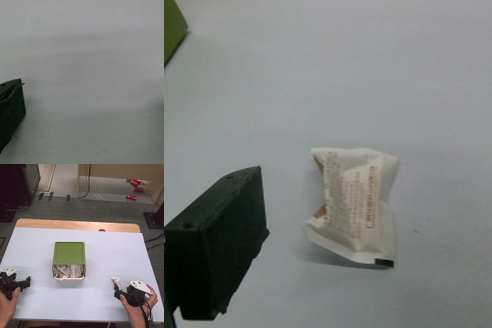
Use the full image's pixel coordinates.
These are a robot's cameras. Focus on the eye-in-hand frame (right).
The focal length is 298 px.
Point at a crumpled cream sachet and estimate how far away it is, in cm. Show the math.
Position in the image: (356, 204)
Endpoints: (350, 260), (353, 149)
Apparent span = sqrt((353 - 350)^2 + (260 - 149)^2) = 111 px
True span ≈ 6.0 cm
Depth = focal length * true span / apparent span = 298 * 6.0 / 111 = 16.1 cm
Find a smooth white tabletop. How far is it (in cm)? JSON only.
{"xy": [451, 82], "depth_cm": 21.3}
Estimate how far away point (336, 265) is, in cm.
14.5
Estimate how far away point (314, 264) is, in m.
0.145
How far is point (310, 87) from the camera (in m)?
0.216
